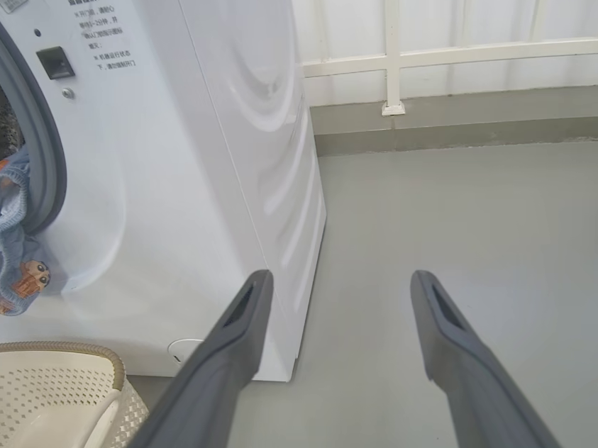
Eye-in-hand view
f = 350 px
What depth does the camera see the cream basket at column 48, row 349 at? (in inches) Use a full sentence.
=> The estimated depth of the cream basket at column 48, row 349 from the camera is 19.2 inches.
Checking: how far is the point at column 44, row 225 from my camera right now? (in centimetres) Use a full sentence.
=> The point at column 44, row 225 appears at a camera distance of 39.2 centimetres.
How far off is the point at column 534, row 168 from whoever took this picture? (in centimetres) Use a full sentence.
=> In camera coordinates, the point at column 534, row 168 has a depth of 81.2 centimetres.
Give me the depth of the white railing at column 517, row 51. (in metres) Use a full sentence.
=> The camera sees the white railing at column 517, row 51 at a depth of 0.858 metres.
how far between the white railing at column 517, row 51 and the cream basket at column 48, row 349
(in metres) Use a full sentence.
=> From the white railing at column 517, row 51 to the cream basket at column 48, row 349 it is 1.173 metres.
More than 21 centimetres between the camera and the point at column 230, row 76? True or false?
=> True
